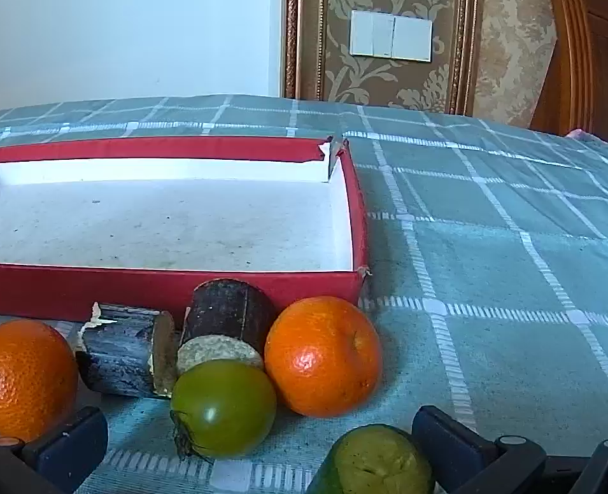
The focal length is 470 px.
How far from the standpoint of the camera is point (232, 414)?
5.28 inches

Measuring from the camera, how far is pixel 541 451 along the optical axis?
80mm

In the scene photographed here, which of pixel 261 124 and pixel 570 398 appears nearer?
pixel 570 398

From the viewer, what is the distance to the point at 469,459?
9.4 centimetres

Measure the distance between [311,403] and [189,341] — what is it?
4.7 centimetres

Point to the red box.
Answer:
(113, 290)

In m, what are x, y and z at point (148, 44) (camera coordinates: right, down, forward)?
(-0.290, -0.397, 0.826)

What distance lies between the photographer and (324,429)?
162 mm

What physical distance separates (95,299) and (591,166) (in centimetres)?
59.0

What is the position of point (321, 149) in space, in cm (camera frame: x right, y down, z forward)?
(1.3, -7.3, 35.3)

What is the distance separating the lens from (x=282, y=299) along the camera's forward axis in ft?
0.628

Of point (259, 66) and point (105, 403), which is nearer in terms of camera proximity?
point (105, 403)

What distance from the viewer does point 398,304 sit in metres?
0.234

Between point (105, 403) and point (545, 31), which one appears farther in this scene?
point (545, 31)

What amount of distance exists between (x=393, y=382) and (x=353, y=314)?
0.041m

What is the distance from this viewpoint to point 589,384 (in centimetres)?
18.8

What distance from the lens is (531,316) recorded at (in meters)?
0.234

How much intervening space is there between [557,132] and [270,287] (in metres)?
1.020
